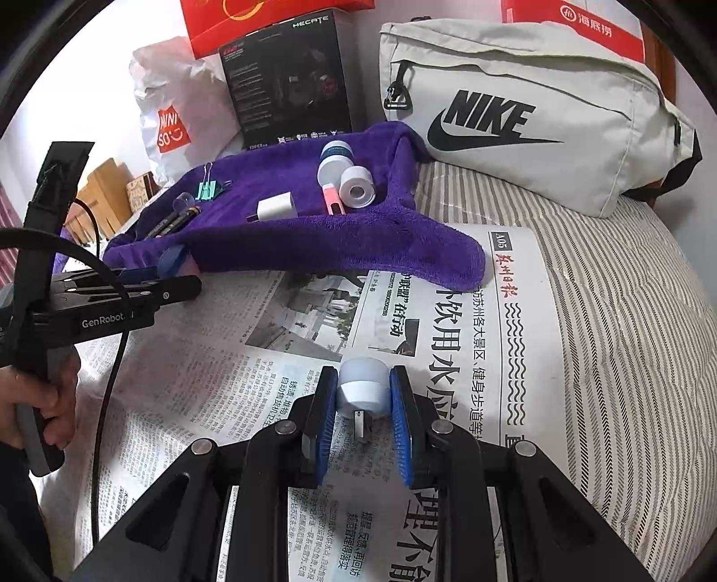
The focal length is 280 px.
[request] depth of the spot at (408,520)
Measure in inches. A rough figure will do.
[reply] 3 in
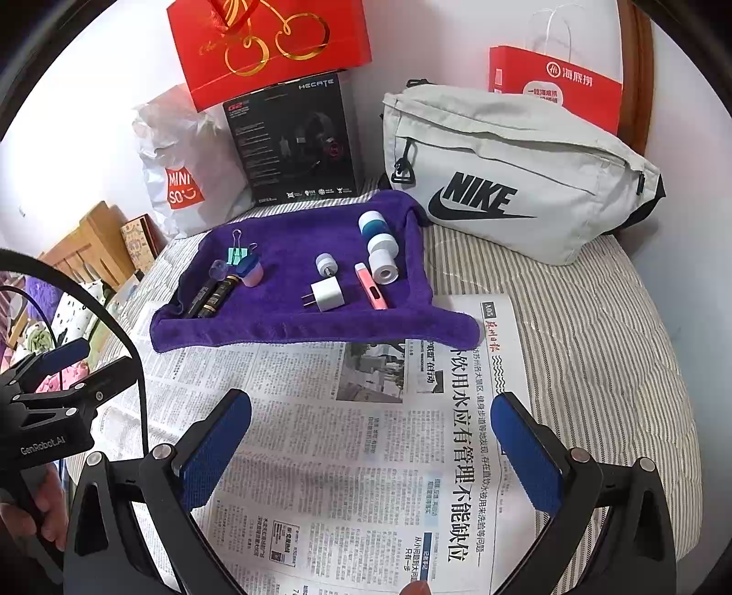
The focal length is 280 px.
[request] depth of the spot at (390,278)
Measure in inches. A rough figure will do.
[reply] 12 in
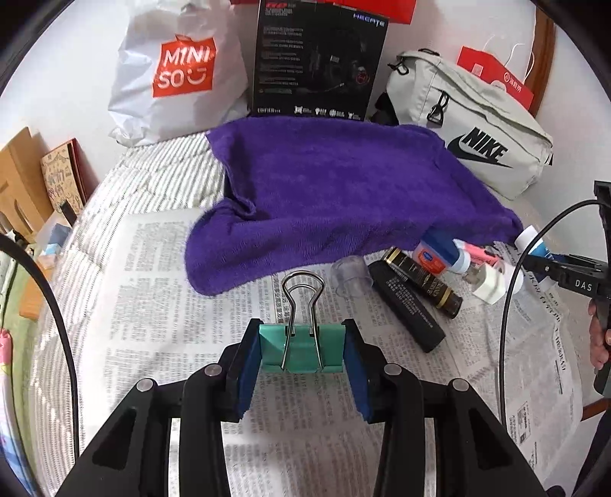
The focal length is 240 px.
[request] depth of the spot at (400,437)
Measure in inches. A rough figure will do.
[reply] 2 in
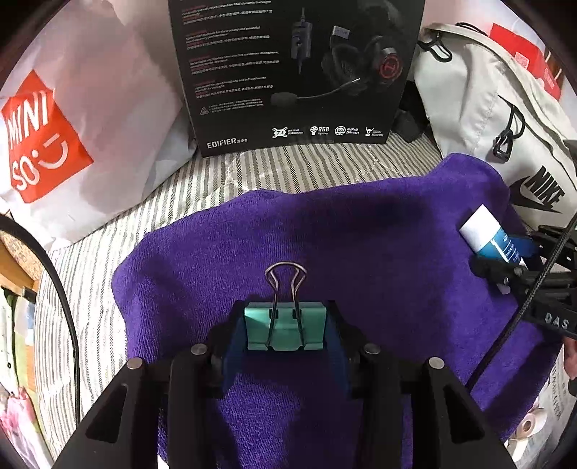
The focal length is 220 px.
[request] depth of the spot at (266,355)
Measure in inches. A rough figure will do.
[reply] 4 in
